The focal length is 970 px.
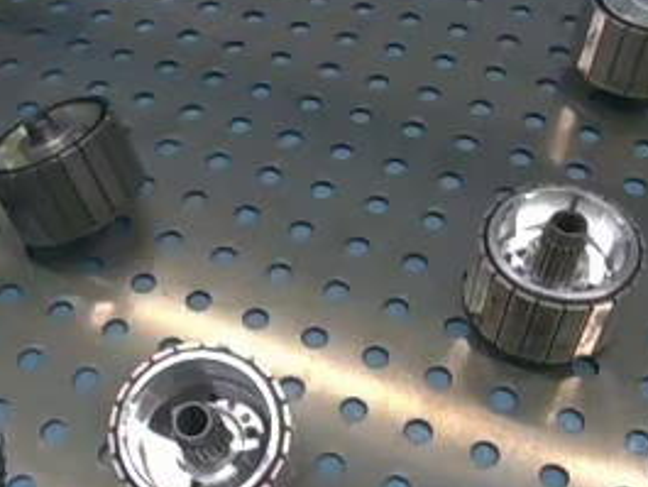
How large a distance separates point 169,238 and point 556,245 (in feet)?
0.34

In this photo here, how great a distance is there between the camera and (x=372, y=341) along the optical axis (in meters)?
0.25

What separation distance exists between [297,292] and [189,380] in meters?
0.06

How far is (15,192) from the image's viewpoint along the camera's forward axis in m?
0.24

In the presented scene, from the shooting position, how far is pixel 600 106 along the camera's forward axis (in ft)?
1.01

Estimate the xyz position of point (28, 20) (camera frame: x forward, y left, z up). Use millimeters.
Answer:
(321, 98, 74)

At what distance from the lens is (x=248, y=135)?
0.29m

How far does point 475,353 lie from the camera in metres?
0.25

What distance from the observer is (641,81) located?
0.30 meters

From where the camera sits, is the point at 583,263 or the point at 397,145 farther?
the point at 397,145

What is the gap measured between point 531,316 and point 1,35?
0.19 metres

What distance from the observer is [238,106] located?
300 mm

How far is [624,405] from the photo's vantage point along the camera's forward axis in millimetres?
239

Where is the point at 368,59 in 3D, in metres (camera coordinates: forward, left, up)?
(0.317, -0.013, 0.057)

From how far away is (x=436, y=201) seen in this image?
0.915 ft

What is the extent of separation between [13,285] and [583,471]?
0.15m

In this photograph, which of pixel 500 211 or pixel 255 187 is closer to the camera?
pixel 500 211

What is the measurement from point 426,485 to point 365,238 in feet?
0.25

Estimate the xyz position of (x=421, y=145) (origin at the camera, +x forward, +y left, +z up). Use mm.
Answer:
(293, -28, 28)

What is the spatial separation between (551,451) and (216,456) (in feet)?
0.27
